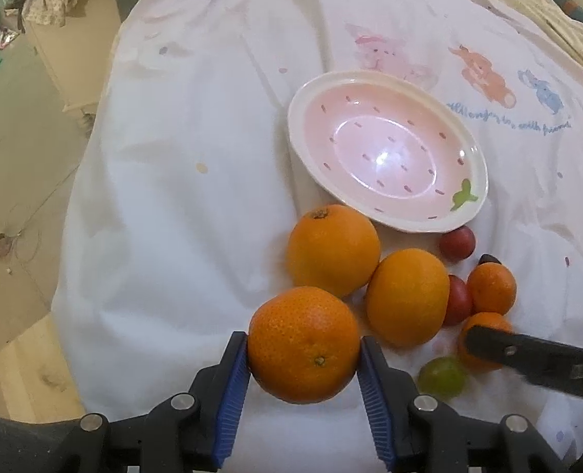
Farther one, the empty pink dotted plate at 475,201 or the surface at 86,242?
The empty pink dotted plate at 475,201.
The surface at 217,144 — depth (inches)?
Around 9.7 in.
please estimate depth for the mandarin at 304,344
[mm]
Around 101 mm.
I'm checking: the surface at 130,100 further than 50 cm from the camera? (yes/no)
No.
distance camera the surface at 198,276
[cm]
Around 19.9 cm.
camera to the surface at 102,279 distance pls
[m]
Around 0.191 m.
